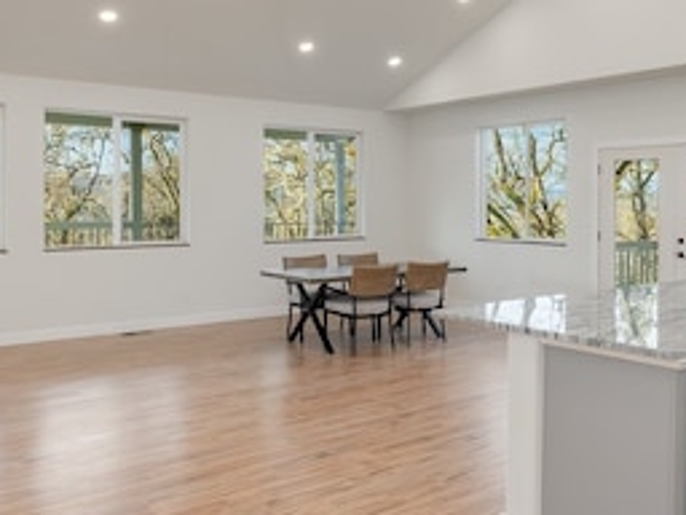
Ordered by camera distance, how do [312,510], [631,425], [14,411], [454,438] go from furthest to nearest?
1. [14,411]
2. [454,438]
3. [312,510]
4. [631,425]

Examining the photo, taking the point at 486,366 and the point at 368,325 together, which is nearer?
the point at 486,366

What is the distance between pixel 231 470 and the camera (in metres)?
4.21

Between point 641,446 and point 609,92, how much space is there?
5.69 metres

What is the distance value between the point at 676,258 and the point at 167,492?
5.34 meters

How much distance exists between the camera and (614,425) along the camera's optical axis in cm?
271

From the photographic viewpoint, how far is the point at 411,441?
455cm

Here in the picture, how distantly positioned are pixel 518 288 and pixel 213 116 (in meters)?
4.10

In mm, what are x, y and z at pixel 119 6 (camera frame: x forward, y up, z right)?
(6868, 2237, -1924)

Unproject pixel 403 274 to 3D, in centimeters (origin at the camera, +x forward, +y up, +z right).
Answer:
(773, -15, 66)

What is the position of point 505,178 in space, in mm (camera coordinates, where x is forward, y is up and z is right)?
(9057, 982, 2020)

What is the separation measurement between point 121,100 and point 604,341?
6.98 m

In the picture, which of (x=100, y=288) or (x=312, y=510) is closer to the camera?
(x=312, y=510)

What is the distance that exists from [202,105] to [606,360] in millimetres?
7022

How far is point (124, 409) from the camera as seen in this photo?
5498 mm

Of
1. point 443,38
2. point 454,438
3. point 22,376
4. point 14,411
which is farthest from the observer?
point 443,38

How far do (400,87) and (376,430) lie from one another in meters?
5.75

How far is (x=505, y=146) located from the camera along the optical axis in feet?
29.7

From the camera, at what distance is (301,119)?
9.59m

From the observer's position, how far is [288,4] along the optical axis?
713cm

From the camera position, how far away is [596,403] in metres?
2.77

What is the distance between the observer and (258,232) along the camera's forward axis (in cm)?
940

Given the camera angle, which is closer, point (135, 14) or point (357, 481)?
point (357, 481)
